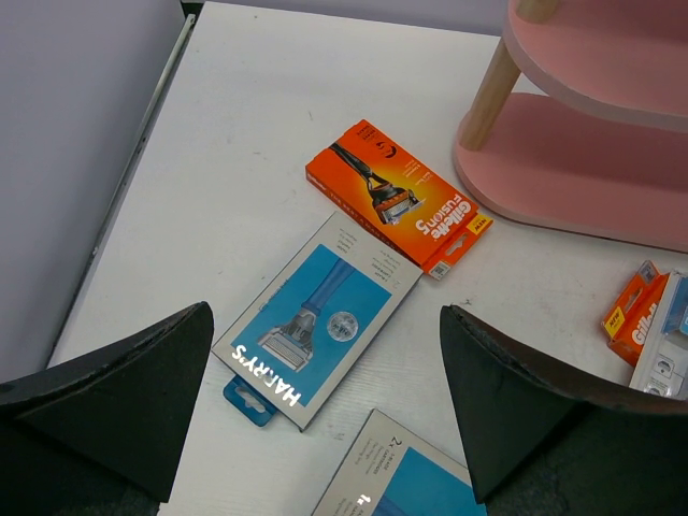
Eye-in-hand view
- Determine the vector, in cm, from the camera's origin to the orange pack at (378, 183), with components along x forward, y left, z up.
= (47.1, -4.1, 8.8)
